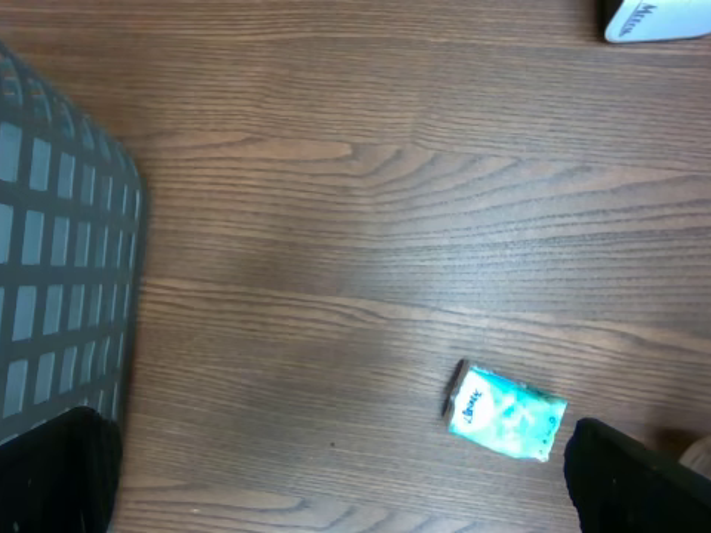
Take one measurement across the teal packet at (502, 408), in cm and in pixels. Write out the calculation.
Physical size ≈ 5.2 cm
Opposite edges: (487, 447), (515, 380)
Size in pixels = √((515 − 487)² + (447 − 380)²) = 73 px
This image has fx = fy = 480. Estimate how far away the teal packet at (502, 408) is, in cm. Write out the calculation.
Distance = focal length × physical size / size in pixels = 480 × 5.2 / 73 = 34.2 cm
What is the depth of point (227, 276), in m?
0.391
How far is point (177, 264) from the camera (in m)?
0.395
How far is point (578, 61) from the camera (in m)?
0.375
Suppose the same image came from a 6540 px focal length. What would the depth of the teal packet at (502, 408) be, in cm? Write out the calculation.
Distance = focal length × physical size / size in pixels = 6540 × 5.2 / 73 = 465.9 cm
